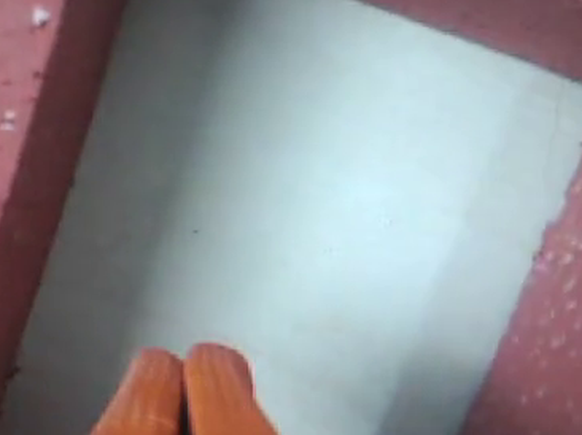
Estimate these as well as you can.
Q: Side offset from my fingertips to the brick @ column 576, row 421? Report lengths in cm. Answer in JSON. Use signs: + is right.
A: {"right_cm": 6.2}
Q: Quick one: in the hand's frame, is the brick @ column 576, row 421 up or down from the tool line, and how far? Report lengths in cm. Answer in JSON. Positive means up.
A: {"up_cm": -0.6}
